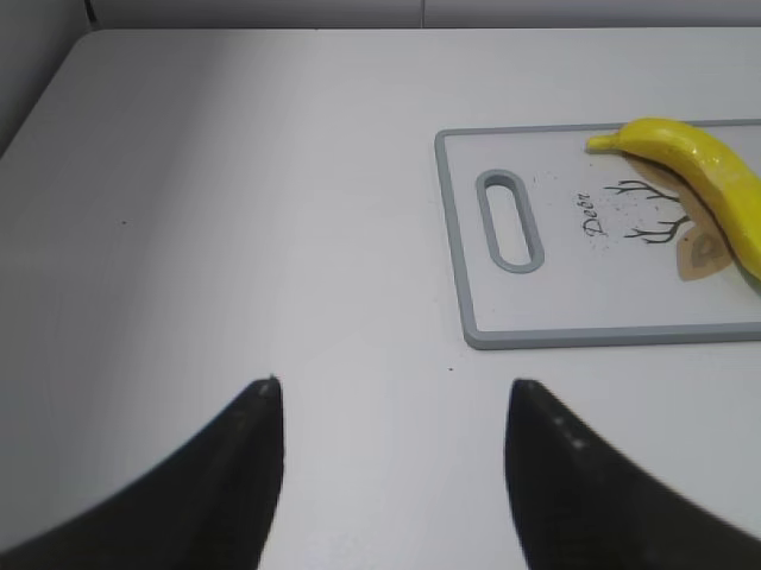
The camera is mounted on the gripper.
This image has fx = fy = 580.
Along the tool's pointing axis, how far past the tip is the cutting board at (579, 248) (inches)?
12.5 in or so.
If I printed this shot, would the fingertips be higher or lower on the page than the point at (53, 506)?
In the shot, the fingertips appear higher than the point at (53, 506).
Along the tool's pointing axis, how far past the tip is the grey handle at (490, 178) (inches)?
15.3 in or so.
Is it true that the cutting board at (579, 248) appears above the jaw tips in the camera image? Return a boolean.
True.
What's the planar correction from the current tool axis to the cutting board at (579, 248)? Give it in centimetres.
Move the gripper 14.4 cm to the right and 6.8 cm down.
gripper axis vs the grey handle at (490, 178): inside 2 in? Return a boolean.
false
